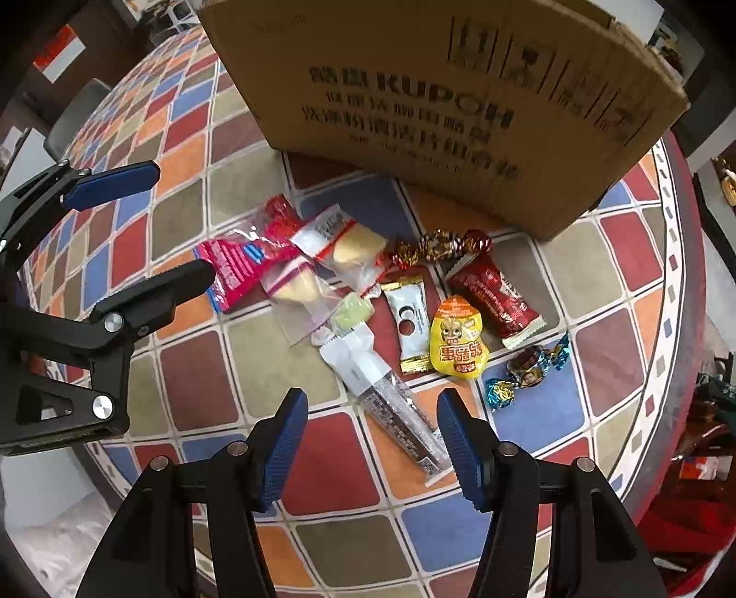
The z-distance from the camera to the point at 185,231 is 19.8cm.
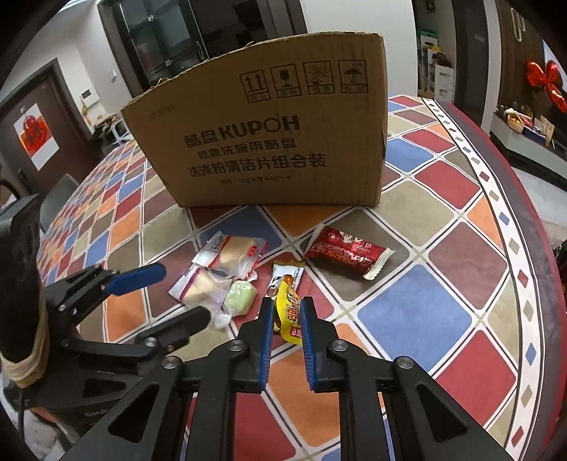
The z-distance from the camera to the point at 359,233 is 17.8cm.
